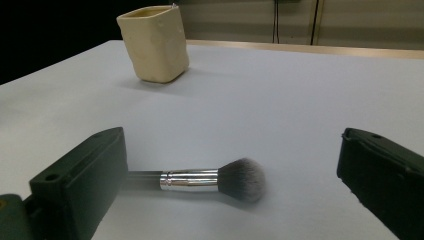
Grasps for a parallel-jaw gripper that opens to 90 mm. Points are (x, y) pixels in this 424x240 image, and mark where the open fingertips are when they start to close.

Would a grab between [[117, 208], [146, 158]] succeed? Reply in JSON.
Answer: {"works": false, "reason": "off_balance"}

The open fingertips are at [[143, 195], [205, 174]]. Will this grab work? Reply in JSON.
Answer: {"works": false, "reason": "finger_hits_object"}

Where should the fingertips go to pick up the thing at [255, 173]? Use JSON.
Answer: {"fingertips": [[185, 205], [198, 167]]}

